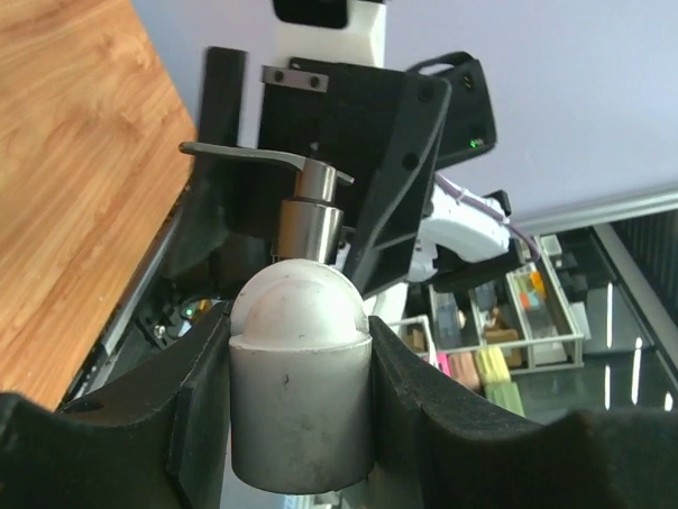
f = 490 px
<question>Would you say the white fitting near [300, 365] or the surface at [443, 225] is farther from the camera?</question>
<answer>surface at [443, 225]</answer>
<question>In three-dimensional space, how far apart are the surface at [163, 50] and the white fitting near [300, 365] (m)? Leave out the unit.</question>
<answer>0.745</answer>
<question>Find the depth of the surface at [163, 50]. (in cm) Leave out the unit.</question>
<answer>71.4</answer>
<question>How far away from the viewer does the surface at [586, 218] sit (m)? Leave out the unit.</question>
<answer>0.863</answer>
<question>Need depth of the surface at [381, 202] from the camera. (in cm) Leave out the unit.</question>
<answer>21.2</answer>
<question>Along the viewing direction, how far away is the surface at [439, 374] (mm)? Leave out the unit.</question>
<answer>95</answer>
